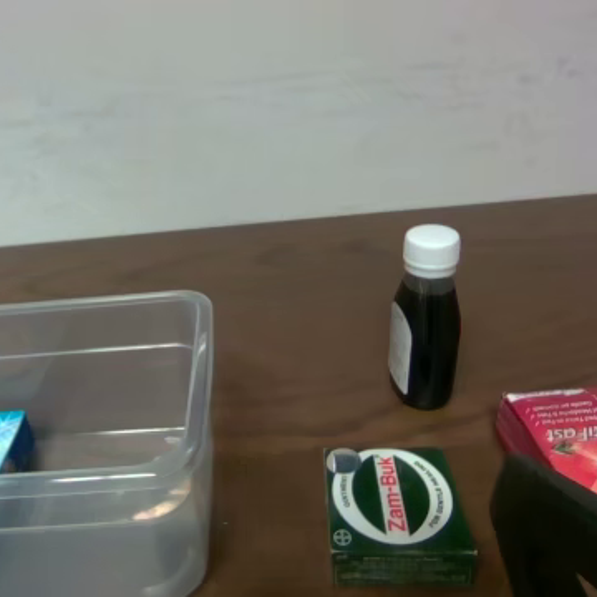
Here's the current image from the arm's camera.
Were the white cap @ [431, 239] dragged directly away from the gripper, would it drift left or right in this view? Right
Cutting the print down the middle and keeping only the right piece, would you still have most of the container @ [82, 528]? No
